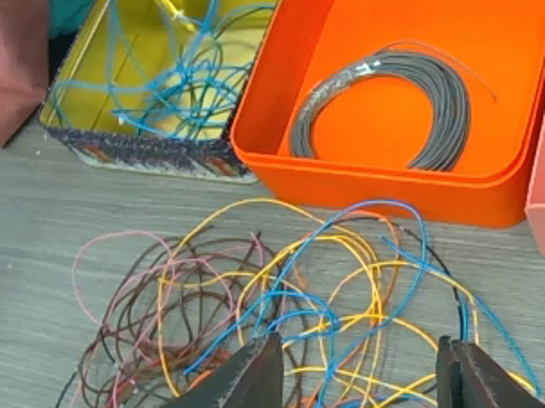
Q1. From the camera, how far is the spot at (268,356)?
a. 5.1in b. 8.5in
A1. a.

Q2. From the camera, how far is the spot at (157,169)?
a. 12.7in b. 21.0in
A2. b.

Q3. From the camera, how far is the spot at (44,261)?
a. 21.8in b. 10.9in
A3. a.

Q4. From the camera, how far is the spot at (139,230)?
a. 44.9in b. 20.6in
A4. b.

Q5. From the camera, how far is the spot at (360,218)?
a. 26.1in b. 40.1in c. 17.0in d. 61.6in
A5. c.

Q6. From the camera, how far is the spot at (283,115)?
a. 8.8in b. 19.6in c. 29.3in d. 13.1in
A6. b.

